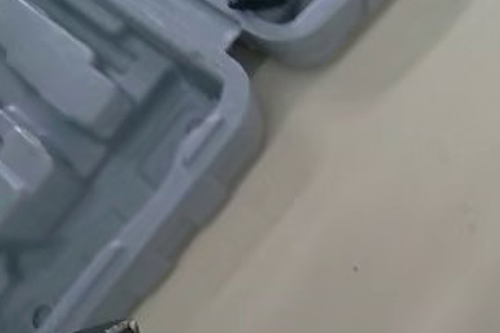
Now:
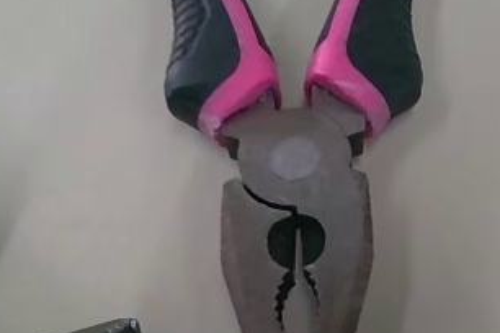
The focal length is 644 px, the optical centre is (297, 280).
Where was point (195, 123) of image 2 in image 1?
out of view
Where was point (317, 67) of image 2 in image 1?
out of view
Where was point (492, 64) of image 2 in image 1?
out of view
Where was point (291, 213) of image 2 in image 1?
out of view
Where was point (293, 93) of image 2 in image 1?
out of view
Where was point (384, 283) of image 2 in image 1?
out of view
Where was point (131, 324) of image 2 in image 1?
on the gripper
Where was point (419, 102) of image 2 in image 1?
out of view
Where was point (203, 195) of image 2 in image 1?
out of view
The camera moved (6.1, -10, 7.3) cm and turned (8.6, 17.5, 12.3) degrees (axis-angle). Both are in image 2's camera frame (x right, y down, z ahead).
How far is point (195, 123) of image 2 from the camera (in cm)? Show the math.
Match in image 1: out of view, so can't triangulate
Estimated depth ≈ 13.6 cm
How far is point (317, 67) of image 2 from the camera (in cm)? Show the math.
Match in image 1: out of view, so can't triangulate
Estimated depth ≈ 13.2 cm
